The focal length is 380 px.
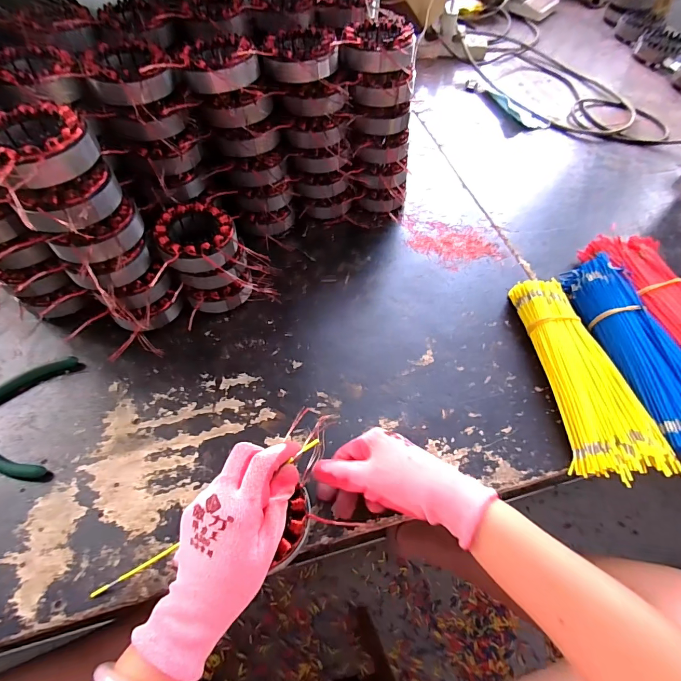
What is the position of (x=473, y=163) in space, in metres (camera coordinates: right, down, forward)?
(0.243, -0.323, 0.691)

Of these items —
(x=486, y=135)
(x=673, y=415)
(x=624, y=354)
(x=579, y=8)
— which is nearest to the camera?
(x=673, y=415)

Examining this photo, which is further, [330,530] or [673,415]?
[673,415]

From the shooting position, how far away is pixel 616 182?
0.678 metres

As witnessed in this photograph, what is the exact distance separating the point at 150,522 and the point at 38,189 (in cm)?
30.6

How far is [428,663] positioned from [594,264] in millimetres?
793

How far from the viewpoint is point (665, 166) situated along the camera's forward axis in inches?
28.18

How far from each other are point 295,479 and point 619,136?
91.0cm

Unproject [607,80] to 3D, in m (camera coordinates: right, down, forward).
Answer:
(0.638, -0.621, 0.904)

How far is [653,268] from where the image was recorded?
503mm

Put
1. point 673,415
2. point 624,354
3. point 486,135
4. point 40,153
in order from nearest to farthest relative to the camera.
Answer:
1. point 40,153
2. point 673,415
3. point 624,354
4. point 486,135

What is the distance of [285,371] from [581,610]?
1.090 ft

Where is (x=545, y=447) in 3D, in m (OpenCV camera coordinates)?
(0.221, 0.115, 0.406)

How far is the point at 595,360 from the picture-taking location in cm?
42.7

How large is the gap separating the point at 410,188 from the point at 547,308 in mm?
310

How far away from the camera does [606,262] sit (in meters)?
0.502

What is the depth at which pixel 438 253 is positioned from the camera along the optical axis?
1.848ft

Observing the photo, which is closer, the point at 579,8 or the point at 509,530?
the point at 509,530

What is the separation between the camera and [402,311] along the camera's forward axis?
50.4 cm

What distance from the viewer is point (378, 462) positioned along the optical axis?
0.313 metres

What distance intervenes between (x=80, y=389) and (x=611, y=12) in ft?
5.251

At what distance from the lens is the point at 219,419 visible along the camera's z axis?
1.361 feet
